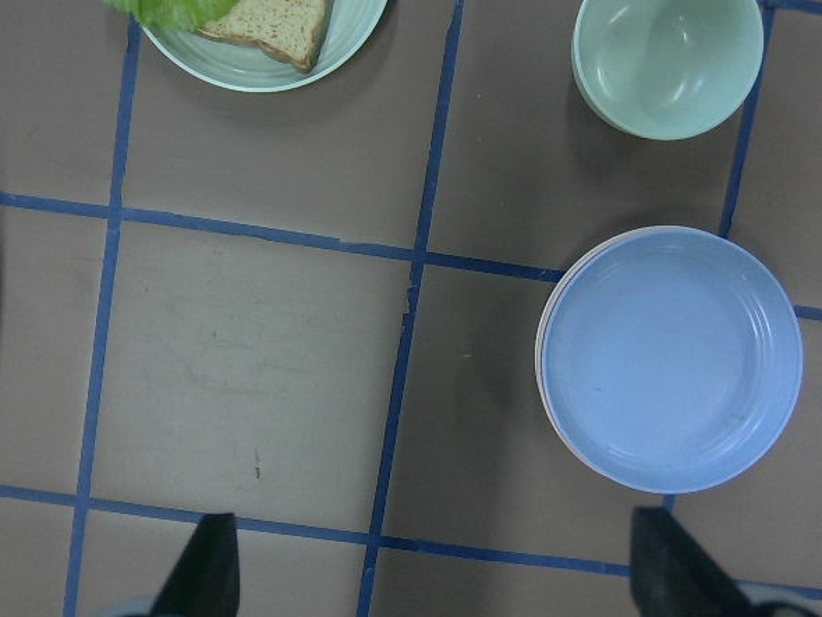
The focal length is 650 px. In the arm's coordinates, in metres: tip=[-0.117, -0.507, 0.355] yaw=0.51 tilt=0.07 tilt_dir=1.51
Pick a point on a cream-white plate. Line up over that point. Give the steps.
Cream-white plate: pixel (231, 67)
Where the gripper would land: (381, 340)
Offset right in the image: about -0.111 m
Offset up in the image: about 0.215 m
Image right, in the arm's axes = (cos(yaw), sin(yaw)) = (cos(0.51), sin(0.51)) = (0.873, 0.488)
Image up, in the arm's axes = (-sin(yaw), cos(yaw)) = (-0.488, 0.873)
Move = offset right * image right + offset up * image up = -0.111 * (0.873, 0.488) + 0.215 * (-0.488, 0.873) = (-0.202, 0.134) m
Target = tip + move = (-0.117, -0.507) + (-0.202, 0.134) = (-0.319, -0.373) m
Length of the move = sqrt((-0.202)^2 + 0.134^2) = 0.242 m
Already lined up (within 0.02 m)? 0.242 >= 0.02, so no
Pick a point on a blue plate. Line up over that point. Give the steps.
Blue plate: pixel (672, 347)
Where the gripper would land: (381, 340)
Offset right in the image: about 0.237 m
Offset up in the image: about -0.010 m
Image right, in the arm's axes = (cos(yaw), sin(yaw)) = (cos(0.51), sin(0.51)) = (0.873, 0.488)
Image up, in the arm's axes = (-sin(yaw), cos(yaw)) = (-0.488, 0.873)
Move = offset right * image right + offset up * image up = 0.237 * (0.873, 0.488) + (-0.010) * (-0.488, 0.873) = (0.212, 0.107) m
Target = tip + move = (-0.117, -0.507) + (0.212, 0.107) = (0.095, -0.400) m
Length of the move = sqrt(0.212^2 + 0.107^2) = 0.237 m
Already lined up (within 0.02 m)? 0.237 >= 0.02, so no
